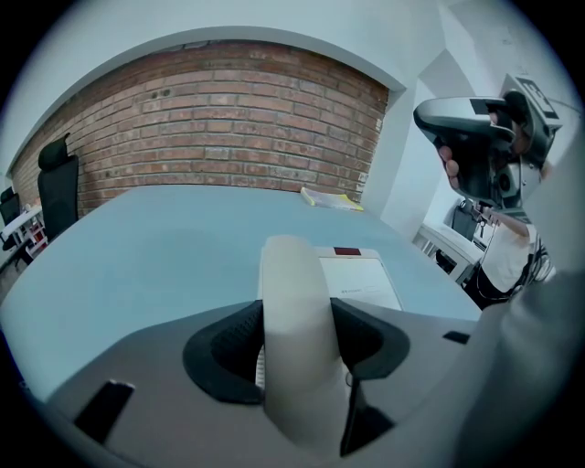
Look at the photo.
Query: does the handset at x=294, y=320 sit closer to the lens than the spot at pixel x=332, y=227 does
Return a boolean.
Result: true
Query: please estimate depth for the spot at pixel x=368, y=141
Result: 60.3cm
Query: Along the viewing direction, how far away is the spot at pixel x=325, y=148?
Result: 59.6cm
Query: Report the point-to-point distance between the spot at pixel x=356, y=152 and the handset at x=294, y=320.
Result: 79.9cm
Query: Figure out whether the spot at pixel x=250, y=236 or the spot at pixel x=356, y=152 is nearer the camera.
Result: the spot at pixel x=250, y=236
Query: what is distance of the spot at pixel x=224, y=225 to the camera
Result: 31.9cm
